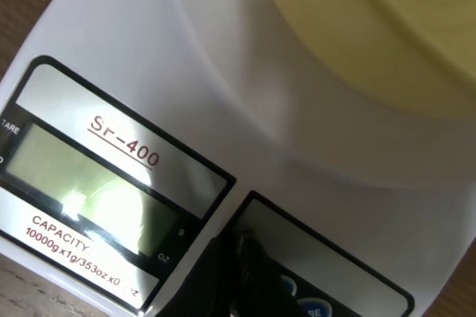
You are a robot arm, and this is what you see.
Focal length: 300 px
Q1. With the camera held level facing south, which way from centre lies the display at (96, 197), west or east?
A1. East

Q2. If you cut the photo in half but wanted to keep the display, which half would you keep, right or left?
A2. Left

